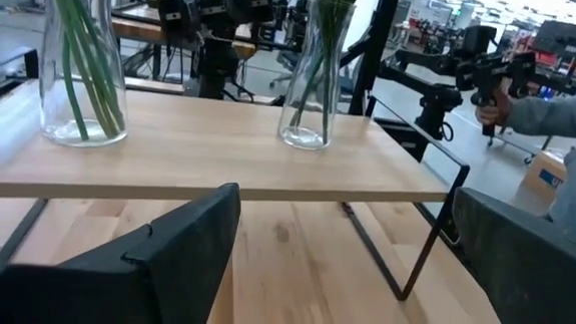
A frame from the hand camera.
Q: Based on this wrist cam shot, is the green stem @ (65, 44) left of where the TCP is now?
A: yes
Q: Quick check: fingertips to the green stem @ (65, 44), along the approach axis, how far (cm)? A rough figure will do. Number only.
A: 14
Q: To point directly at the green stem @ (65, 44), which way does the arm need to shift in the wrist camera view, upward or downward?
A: up
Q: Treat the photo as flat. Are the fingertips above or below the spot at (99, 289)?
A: above
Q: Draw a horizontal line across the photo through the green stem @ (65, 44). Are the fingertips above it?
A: no
